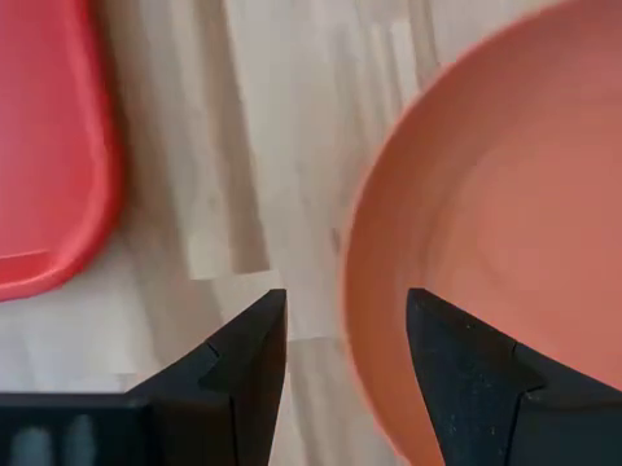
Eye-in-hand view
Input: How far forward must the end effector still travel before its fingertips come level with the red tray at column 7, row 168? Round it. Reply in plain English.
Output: The forward distance from the fingertips along the gripper's pointing direction to the red tray at column 7, row 168 is 13 cm.
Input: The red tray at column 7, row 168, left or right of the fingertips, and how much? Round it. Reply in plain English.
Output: To be in line with the red tray at column 7, row 168, the fingertips should slide 18 cm left.
